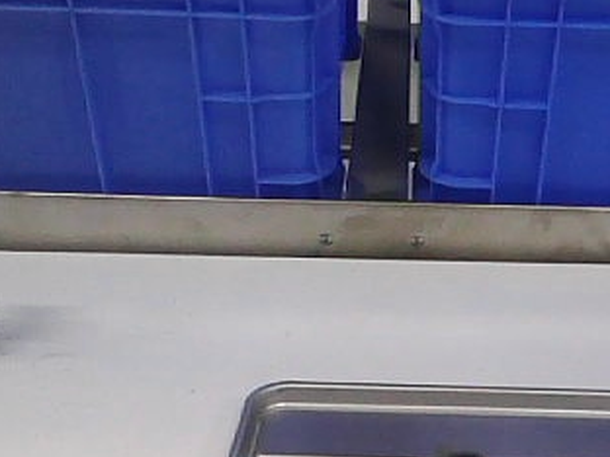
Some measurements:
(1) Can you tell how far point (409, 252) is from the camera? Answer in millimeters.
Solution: 606 mm
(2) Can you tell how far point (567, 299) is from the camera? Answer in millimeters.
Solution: 546 mm
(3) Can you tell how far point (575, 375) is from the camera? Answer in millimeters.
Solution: 472 mm
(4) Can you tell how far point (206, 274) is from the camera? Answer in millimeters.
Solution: 588 mm
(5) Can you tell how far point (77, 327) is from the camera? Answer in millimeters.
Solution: 534 mm
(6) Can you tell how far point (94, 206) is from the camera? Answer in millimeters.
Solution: 615 mm
